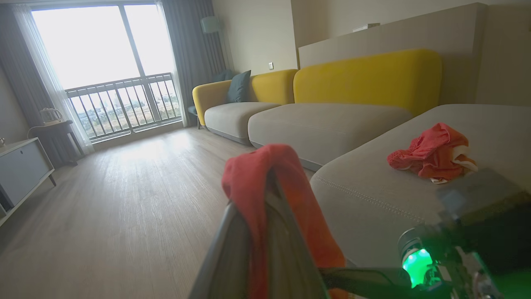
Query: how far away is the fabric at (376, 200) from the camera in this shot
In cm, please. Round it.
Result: About 49 centimeters.
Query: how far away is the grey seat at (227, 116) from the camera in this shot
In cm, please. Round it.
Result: About 207 centimeters.
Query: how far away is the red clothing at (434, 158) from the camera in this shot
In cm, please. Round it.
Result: About 46 centimeters.
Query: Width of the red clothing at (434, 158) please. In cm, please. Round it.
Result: It's about 11 centimeters across.
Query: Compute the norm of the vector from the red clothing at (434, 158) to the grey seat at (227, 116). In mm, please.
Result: approx 1810 millimeters
